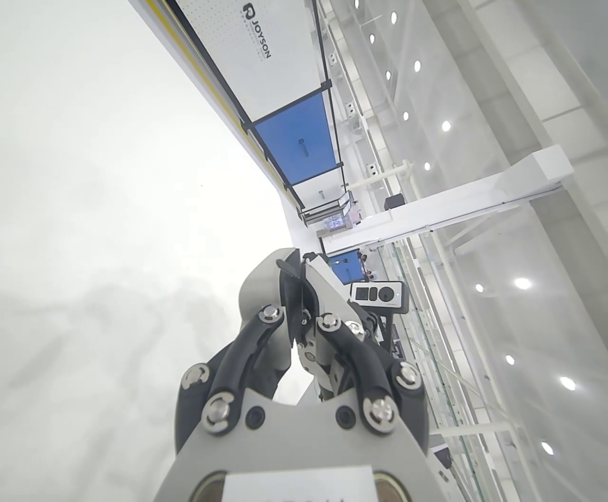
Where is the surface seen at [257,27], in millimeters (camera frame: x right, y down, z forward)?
(-311, -1664, 1469)

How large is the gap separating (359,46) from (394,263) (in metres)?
5.828

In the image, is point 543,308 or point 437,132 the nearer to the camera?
point 543,308

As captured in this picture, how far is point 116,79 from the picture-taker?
0.689ft

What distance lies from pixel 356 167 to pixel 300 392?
6011 mm

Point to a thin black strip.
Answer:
[301,291]

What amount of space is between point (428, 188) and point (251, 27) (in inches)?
193.63

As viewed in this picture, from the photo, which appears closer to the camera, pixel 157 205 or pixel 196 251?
pixel 157 205

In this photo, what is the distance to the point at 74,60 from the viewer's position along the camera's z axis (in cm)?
17.1

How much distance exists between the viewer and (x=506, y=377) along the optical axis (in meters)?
4.264

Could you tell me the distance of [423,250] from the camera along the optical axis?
18.609 feet

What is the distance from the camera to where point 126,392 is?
0.144 meters

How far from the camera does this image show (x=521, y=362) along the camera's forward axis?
12.748ft

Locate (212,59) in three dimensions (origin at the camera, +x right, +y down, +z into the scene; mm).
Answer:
(-676, -1554, 1592)

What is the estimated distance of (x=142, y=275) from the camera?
0.599 ft

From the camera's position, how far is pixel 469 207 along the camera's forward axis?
11.777 feet

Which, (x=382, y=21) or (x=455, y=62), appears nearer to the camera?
(x=455, y=62)

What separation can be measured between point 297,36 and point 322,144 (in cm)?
118.1
